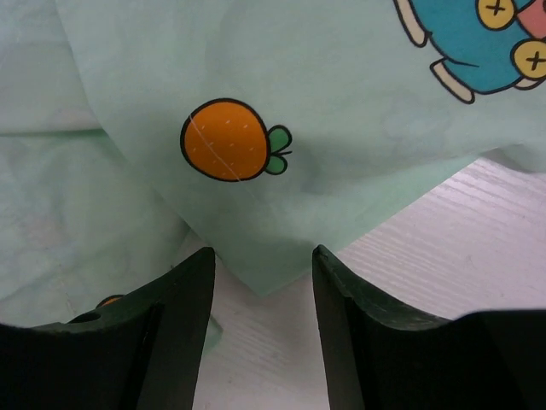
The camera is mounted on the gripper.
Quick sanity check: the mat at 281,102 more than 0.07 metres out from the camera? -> Yes
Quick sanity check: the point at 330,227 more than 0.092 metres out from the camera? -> Yes
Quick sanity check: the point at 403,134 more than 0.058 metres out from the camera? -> Yes
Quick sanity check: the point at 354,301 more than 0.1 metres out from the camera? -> No
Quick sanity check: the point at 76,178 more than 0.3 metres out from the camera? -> No
